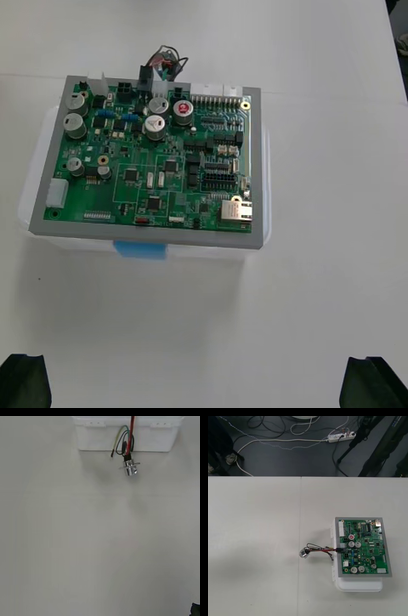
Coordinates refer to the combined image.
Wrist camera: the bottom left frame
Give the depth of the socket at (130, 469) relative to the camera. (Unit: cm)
Depth: 49.3 centimetres.
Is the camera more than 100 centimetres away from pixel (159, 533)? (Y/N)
N
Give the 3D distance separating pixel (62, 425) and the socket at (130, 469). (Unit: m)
Straight line: 0.279 metres.
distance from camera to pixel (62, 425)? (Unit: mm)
Around 643 millimetres.
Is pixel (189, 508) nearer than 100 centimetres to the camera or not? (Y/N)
Y
